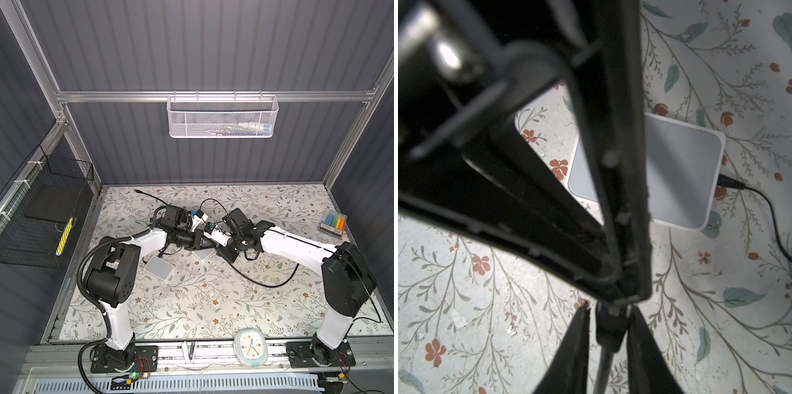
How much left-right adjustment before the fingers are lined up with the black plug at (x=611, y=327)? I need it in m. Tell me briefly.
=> For the black plug at (x=611, y=327): 0.002 m to the right.
